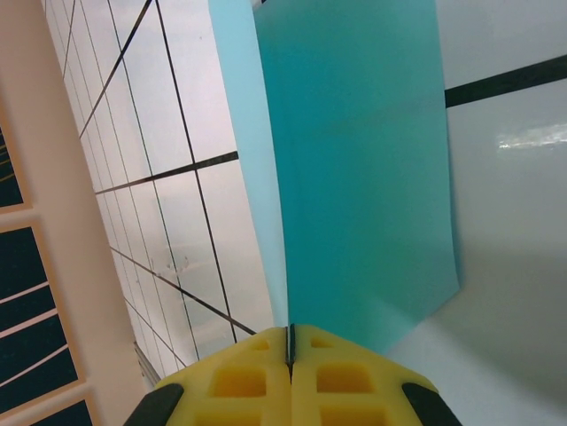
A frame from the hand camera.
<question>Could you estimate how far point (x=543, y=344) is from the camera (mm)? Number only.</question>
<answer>75</answer>
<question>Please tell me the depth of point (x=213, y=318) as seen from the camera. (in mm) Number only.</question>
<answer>255</answer>
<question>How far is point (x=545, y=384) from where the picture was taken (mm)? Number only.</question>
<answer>77</answer>
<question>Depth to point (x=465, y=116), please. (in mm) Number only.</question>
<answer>77</answer>
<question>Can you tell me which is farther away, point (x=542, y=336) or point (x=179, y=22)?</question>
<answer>point (x=179, y=22)</answer>
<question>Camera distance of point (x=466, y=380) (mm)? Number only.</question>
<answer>93</answer>
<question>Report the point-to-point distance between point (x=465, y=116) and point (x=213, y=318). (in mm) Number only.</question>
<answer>222</answer>
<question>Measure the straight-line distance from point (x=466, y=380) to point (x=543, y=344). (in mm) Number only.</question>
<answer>25</answer>
